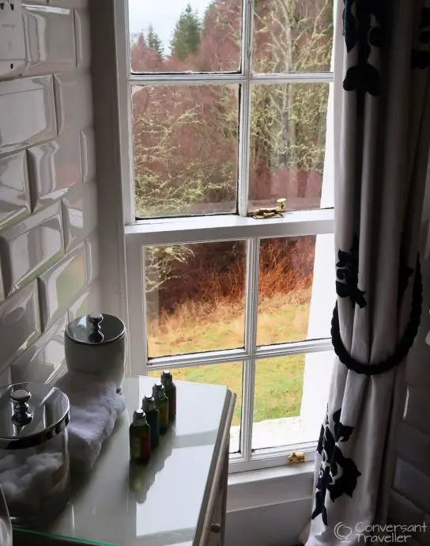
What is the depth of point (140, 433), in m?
0.815
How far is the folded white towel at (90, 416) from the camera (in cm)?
82.9
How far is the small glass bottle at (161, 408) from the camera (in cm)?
89.3
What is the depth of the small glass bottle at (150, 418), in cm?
85.3
